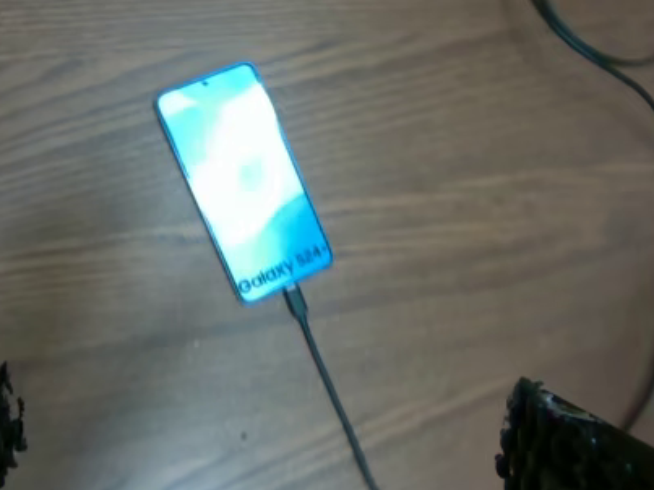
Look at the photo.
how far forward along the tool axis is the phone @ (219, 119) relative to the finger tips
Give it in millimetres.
290
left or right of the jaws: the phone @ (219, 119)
left
